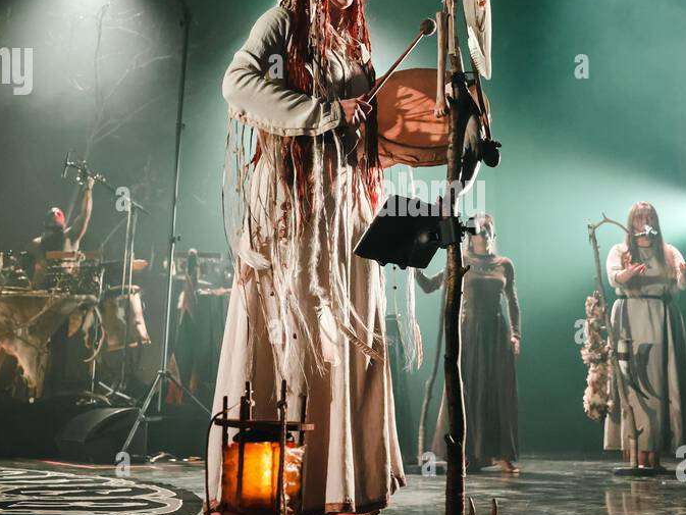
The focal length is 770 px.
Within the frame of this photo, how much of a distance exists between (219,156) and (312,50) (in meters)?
7.26

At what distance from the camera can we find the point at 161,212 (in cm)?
912

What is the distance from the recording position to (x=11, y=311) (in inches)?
280

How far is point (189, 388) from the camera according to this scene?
7972 mm

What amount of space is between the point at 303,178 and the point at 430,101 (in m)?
0.45

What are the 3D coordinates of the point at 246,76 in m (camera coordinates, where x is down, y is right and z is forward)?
(-0.54, -0.28, 2.35)

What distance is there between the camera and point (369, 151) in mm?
2412

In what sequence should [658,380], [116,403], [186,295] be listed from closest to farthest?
[658,380], [116,403], [186,295]

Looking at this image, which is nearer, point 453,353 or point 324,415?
point 453,353

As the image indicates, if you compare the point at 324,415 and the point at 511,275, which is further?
the point at 511,275

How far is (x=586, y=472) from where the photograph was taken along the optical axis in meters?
5.28

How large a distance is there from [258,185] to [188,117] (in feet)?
23.7

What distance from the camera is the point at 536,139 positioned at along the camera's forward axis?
364 inches

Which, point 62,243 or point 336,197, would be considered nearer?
point 336,197

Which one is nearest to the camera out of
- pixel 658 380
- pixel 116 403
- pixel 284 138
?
pixel 284 138

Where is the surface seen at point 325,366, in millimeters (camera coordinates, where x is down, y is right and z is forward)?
(333, -47, 2387)

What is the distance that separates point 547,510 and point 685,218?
6.76m

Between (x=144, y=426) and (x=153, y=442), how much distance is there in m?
0.16

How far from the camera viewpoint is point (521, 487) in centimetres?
419

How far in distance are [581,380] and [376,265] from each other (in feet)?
22.4

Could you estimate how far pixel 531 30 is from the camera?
910cm

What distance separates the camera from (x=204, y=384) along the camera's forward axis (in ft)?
25.7

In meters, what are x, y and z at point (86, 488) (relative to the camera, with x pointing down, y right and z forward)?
(1.11, -1.22, 3.90)
